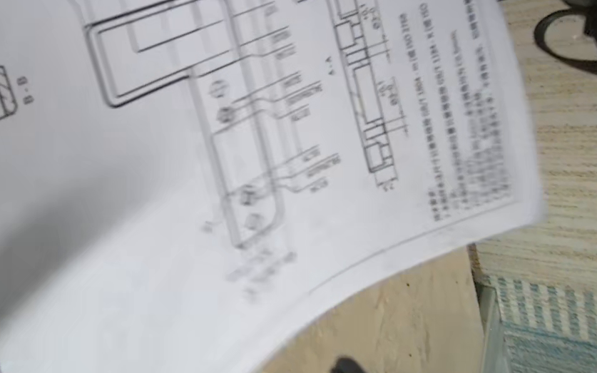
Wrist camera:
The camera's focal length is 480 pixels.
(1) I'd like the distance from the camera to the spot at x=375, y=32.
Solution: 17.6 centimeters
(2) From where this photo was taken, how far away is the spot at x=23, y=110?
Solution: 8.9 centimeters
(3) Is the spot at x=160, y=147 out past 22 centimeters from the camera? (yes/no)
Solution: No
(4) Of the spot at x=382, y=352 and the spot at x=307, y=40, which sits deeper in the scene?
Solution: The spot at x=382, y=352
